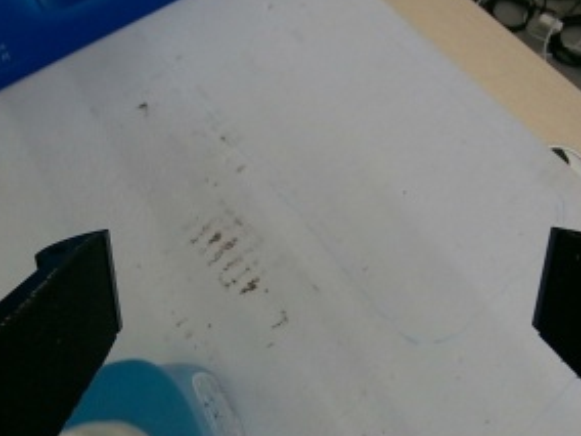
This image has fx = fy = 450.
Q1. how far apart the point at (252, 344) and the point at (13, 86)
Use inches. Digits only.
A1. 11.9

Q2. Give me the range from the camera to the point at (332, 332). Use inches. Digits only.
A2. 12.3

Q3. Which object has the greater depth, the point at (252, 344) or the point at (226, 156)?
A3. point at (226, 156)

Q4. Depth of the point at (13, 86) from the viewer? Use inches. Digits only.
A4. 14.8

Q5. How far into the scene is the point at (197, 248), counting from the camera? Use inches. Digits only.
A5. 13.1

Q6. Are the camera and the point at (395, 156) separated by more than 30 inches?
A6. No

